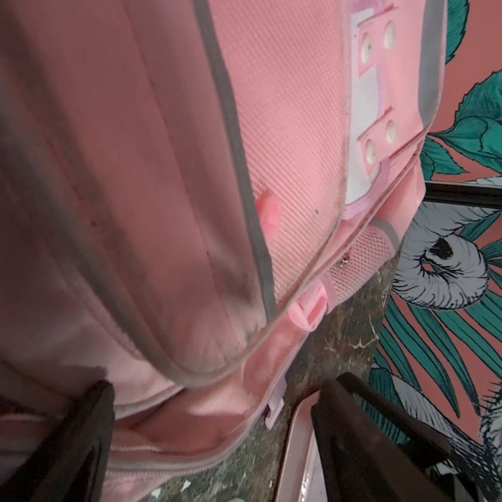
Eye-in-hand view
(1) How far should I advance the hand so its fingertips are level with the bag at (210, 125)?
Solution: Looks like 20mm.
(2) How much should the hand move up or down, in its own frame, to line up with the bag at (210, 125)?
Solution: Shift 73mm up.
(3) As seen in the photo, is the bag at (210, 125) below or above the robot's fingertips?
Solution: In the photo, the bag at (210, 125) is above the robot's fingertips.
